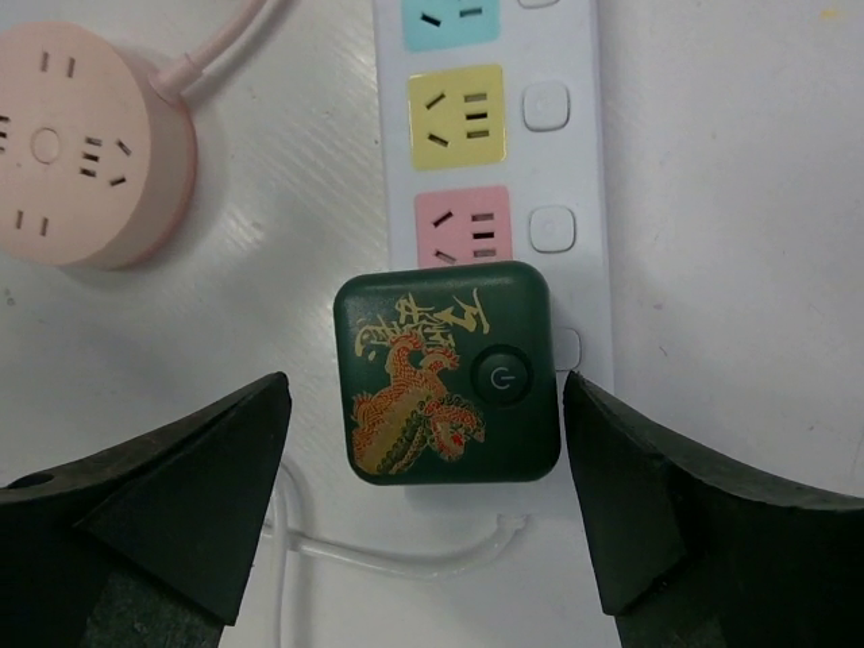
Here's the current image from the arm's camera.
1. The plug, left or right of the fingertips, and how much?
Right 0.006 m
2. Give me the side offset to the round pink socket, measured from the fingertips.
Left 0.143 m
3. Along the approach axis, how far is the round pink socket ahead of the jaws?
~0.109 m
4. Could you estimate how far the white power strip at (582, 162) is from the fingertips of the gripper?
~0.095 m
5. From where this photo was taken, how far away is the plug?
~0.133 m
